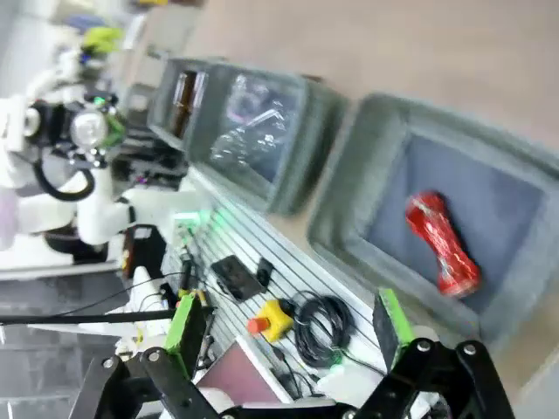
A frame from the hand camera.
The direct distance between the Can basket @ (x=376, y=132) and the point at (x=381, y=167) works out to 49 mm.
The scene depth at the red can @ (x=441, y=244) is 318 mm.
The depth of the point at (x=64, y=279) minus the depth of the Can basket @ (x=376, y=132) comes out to 2867 mm.
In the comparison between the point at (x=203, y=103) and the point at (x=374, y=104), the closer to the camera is the point at (x=374, y=104).
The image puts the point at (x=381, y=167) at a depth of 419 mm.
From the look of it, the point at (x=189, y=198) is 1024 mm from the camera.
